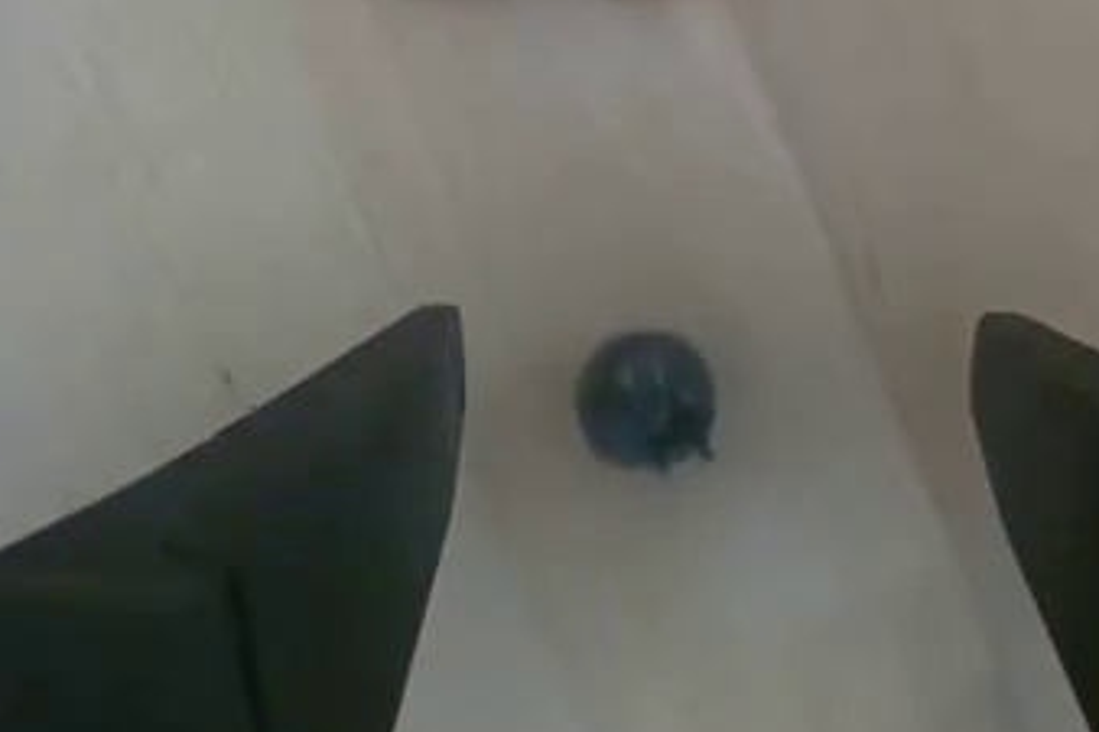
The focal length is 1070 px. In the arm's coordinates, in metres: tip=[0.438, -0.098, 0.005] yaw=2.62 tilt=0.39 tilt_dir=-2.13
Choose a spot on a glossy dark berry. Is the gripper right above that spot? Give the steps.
Glossy dark berry: pixel (645, 382)
Going straight down, the gripper lands at: (716, 380)
Offset right in the image ≈ -0.008 m
Offset up in the image ≈ 0.000 m
Image right, in the arm's axes = (cos(yaw), sin(yaw)) = (cos(2.62), sin(2.62)) = (-0.867, 0.498)
Image up, in the arm's axes = (-sin(yaw), cos(yaw)) = (-0.498, -0.867)
Move = offset right × image right + offset up × image up = -0.008 × (-0.867, 0.498) + 0.000 × (-0.498, -0.867) = (0.007, -0.004) m
New position = tip + move = (0.438, -0.098) + (0.007, -0.004) = (0.445, -0.102) m
Distance to move = √(0.007² + (-0.004)²) = 0.008 m
Lined up (within 0.02 m)? 0.008 < 0.02, so yes
